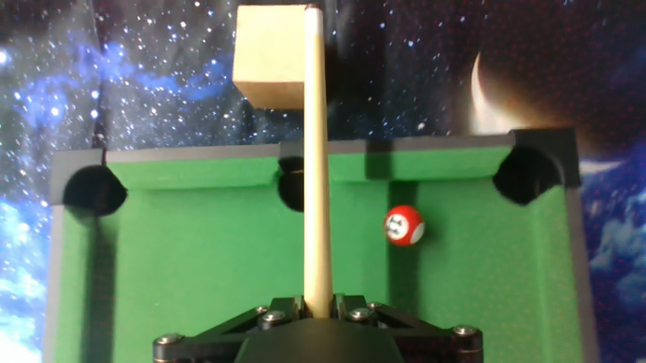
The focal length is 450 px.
Operator: If objects in the photo were listed from top to bottom, which of the pool ball or the wooden cue would come earlier?
Robot: The pool ball
Operator: Under the rule 'ignore the wooden cue unless it is the farther of it and the pool ball from the lens', is the wooden cue ignored?
Robot: Yes
Operator: Which of the wooden cue or the pool ball leaves more empty space between itself and the top of the image?
Robot: The wooden cue
